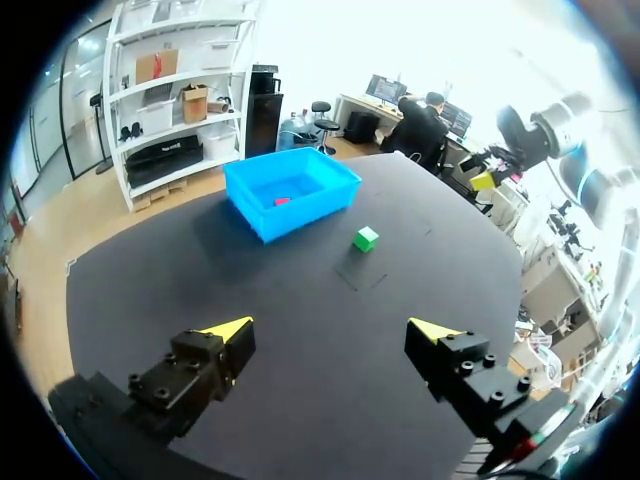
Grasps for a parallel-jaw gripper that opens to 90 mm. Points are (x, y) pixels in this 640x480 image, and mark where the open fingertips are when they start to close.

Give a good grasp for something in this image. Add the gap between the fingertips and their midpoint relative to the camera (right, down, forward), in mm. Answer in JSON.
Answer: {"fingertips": [[355, 229], [380, 253]], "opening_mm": 68, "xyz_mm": [70, -6, 384]}

